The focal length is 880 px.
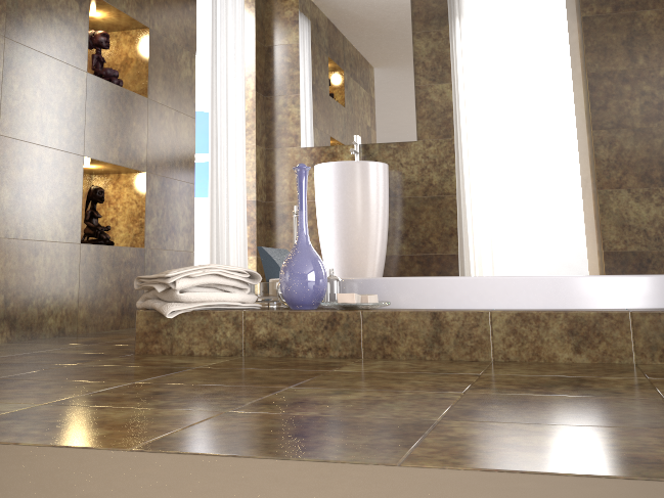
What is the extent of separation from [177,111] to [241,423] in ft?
11.1

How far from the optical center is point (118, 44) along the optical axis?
13.8 feet

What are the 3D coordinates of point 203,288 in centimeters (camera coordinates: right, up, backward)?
(-37, -11, -260)

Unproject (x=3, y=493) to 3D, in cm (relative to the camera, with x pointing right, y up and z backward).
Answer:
(-33, -24, -91)

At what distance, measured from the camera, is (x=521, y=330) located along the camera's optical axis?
2.34 m

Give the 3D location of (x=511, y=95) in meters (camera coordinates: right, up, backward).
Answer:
(1.11, 0.95, -5.49)

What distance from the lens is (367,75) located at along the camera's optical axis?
226 inches

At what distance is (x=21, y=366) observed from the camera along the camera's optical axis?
2.23m

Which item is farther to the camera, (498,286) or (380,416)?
(498,286)

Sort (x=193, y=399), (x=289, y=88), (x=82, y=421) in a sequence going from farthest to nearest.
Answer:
(x=289, y=88) > (x=193, y=399) > (x=82, y=421)

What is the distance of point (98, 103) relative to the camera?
370cm

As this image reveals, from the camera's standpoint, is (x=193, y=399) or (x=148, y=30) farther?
(x=148, y=30)

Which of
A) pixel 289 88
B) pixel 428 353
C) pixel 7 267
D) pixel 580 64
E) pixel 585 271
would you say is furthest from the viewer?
pixel 585 271

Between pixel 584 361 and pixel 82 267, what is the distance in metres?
2.09

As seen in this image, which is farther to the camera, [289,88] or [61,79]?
[289,88]

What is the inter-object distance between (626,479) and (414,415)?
46 cm

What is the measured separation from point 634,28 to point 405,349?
12.2 ft

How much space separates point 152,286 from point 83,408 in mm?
1088

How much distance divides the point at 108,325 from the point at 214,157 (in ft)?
4.45

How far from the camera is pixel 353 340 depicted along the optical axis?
8.02ft

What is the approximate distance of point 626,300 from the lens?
246 cm

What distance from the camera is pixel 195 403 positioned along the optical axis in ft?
5.12

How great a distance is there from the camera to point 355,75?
227 inches
